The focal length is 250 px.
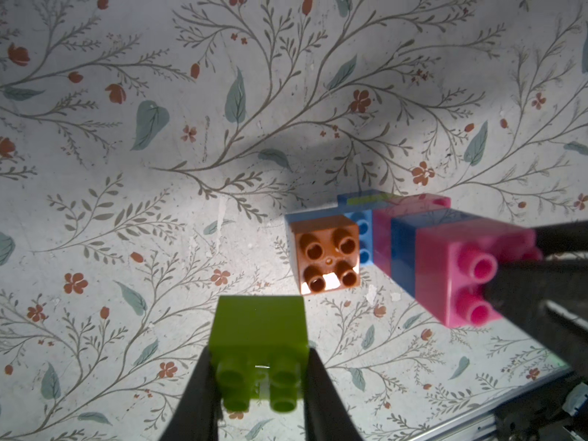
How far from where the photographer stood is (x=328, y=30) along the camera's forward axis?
172mm

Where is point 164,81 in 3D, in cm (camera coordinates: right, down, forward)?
(-8.5, -8.6, 15.5)

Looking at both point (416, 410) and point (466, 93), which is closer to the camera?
point (466, 93)

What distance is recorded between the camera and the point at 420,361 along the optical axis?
251 millimetres

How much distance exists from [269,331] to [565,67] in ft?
0.99

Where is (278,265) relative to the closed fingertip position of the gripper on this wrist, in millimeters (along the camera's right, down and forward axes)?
(-5, -17, 104)

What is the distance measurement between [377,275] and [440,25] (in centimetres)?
18.3

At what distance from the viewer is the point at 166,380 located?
0.20 meters

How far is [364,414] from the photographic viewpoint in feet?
0.82

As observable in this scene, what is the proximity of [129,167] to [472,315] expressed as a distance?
199 millimetres

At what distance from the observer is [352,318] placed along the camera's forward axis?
0.737ft

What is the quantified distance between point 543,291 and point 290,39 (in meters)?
0.18

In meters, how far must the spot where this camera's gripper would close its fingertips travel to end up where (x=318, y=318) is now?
0.13

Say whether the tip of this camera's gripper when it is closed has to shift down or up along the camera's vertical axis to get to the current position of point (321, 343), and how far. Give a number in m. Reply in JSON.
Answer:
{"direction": "down", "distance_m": 0.052}

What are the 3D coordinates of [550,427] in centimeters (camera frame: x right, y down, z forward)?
(27.0, 20.5, 28.6)

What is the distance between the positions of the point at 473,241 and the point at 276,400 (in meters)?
0.08

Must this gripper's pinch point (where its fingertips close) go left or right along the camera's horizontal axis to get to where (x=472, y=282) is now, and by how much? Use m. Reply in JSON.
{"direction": "right", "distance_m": 0.070}

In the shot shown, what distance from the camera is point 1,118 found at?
5.45 inches

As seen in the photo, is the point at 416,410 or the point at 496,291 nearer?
the point at 496,291

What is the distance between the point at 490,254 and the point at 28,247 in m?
0.26

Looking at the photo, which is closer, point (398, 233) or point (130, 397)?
point (398, 233)

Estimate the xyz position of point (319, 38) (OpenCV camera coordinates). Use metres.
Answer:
(0.017, -0.117, 0.172)

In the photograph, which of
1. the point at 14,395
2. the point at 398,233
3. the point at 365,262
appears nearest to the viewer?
the point at 398,233

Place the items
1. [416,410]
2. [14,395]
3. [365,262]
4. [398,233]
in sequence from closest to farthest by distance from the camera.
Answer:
[398,233] < [365,262] < [14,395] < [416,410]

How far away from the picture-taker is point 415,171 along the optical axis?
20.9cm

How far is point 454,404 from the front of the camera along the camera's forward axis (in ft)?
0.90

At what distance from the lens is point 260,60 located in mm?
166
